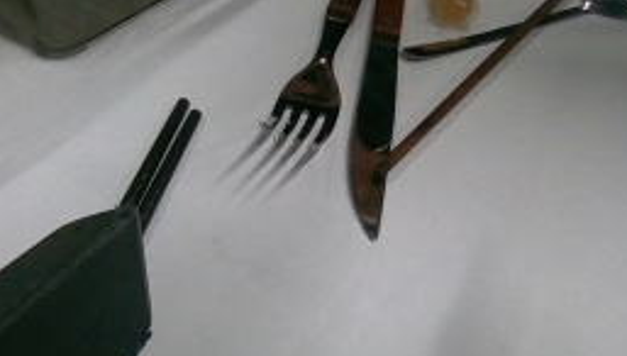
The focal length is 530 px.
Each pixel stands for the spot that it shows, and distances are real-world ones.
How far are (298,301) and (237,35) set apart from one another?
12.9 cm

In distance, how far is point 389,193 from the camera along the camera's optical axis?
178 mm

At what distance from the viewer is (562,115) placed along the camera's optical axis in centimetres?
21.6

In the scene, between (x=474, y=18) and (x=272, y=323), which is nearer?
(x=272, y=323)

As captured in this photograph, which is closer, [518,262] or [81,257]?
[81,257]

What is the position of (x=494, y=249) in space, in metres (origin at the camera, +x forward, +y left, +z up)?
(0.166, -0.058, -0.023)

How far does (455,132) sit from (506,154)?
21 millimetres

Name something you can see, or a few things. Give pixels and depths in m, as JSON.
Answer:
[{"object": "fork", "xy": [323, 69], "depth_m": 0.217}]

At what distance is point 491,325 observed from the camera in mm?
147

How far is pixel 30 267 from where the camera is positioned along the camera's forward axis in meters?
0.073

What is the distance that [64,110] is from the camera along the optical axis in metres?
0.191

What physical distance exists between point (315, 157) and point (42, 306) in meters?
0.126

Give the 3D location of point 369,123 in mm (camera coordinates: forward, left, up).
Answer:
(197, -21, 20)

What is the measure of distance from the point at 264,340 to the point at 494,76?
0.157 metres

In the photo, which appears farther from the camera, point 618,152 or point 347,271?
point 618,152

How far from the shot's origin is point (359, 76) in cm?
21.8

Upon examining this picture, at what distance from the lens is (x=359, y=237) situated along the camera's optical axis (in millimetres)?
165

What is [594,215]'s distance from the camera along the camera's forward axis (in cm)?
17.9
